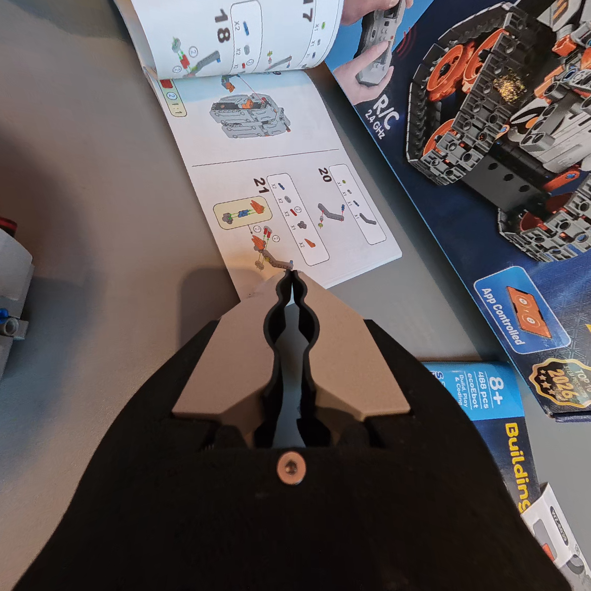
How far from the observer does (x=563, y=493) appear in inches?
6.72

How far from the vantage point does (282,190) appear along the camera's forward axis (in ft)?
0.569

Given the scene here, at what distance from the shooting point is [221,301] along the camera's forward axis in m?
0.141

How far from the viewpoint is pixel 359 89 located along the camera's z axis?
184mm

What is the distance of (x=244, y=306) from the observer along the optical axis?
104 mm

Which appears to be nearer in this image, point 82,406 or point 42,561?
point 42,561

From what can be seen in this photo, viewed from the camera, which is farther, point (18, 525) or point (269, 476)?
point (18, 525)

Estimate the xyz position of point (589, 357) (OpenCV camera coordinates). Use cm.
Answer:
(16.2, 3.4, 13.7)

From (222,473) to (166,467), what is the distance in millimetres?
12

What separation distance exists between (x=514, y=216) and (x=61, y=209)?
25.0cm

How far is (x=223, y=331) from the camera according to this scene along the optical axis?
9.1cm

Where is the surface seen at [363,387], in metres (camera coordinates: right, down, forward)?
(0.019, 0.026, 0.071)

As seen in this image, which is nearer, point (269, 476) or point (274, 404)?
point (269, 476)

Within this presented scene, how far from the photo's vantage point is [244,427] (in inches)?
2.72

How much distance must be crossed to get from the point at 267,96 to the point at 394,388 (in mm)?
218

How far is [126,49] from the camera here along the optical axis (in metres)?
0.171

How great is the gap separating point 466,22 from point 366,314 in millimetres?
174

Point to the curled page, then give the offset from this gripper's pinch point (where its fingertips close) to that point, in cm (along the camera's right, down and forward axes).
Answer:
[224,32], offset (-4.0, -14.2, -0.7)
